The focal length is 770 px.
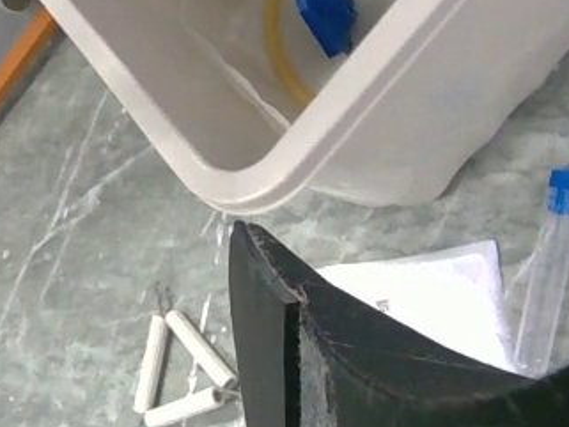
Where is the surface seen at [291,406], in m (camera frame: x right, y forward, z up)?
(0.000, 0.090, -0.022)

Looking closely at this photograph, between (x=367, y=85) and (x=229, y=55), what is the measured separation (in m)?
0.20

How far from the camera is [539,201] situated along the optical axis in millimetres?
349

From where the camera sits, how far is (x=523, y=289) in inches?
13.63

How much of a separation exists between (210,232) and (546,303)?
0.592 ft

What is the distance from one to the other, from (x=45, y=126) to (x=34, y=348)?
159mm

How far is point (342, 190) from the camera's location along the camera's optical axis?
0.30 metres

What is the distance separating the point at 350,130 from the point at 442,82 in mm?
50

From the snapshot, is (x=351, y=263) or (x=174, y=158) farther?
(x=351, y=263)

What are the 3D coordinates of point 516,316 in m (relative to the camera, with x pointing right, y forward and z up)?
(0.093, 0.345, -0.041)

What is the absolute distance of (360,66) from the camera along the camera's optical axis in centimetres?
23.4

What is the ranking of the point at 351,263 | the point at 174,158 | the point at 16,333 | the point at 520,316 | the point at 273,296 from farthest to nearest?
the point at 16,333 > the point at 351,263 > the point at 520,316 > the point at 174,158 > the point at 273,296

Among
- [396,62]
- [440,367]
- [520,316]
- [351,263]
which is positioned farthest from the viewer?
[351,263]

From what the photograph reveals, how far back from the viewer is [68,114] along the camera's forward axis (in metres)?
0.53

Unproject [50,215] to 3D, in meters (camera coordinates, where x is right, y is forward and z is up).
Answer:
(-0.163, 0.521, -0.002)

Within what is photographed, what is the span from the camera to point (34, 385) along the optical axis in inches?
19.61

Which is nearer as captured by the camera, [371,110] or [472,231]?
[371,110]

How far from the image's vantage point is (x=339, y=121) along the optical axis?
0.778 ft

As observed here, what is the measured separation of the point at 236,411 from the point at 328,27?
0.660 ft

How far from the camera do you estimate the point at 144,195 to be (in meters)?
0.47

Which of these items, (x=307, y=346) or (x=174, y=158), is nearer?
(x=307, y=346)

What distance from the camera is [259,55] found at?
44.0 centimetres

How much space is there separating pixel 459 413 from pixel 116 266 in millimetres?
443
